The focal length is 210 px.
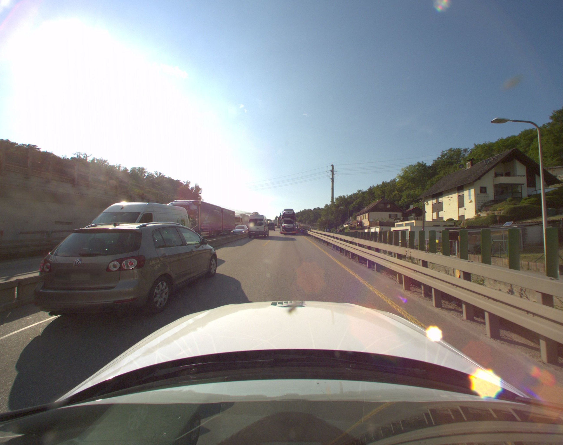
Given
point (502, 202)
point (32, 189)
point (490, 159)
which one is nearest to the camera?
point (32, 189)

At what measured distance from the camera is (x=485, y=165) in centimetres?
3317

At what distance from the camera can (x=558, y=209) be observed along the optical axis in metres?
24.9

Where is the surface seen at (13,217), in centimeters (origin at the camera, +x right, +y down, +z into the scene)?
(-1634, -21, 1267)

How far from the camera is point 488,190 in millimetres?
31293

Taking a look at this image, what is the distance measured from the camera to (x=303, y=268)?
7.10 m

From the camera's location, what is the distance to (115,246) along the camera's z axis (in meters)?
2.93

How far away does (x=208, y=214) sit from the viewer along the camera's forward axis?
23611 millimetres

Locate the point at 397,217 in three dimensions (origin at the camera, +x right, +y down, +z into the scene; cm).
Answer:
(2711, -81, 5097)

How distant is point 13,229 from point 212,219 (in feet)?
48.2

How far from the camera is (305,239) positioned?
68.2 ft

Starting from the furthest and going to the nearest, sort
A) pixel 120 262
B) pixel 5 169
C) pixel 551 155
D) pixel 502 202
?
pixel 551 155
pixel 502 202
pixel 5 169
pixel 120 262

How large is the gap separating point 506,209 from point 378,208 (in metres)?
31.7

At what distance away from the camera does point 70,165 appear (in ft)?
48.8

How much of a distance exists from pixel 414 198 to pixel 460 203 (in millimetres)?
42518

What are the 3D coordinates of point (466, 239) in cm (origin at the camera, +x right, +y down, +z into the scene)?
(510, 50, 594)

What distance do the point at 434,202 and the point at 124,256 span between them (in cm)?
4902

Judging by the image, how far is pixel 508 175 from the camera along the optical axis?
32.8 meters

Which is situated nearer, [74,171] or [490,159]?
[74,171]

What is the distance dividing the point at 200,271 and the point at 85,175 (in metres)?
17.5

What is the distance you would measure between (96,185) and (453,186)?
153 feet

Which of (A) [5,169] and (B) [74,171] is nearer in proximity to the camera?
(A) [5,169]
